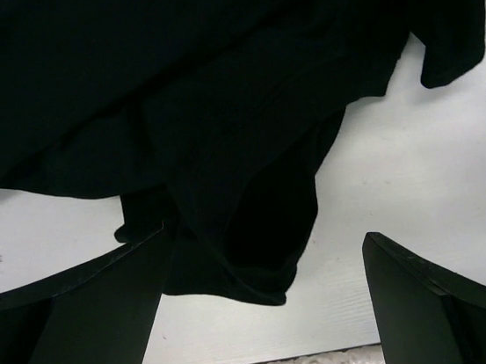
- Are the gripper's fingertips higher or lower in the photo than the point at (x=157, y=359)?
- higher
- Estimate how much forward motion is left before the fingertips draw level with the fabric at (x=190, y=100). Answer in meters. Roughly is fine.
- ~0.09 m
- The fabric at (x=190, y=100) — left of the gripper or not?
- yes
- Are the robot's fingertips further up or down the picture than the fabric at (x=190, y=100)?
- down
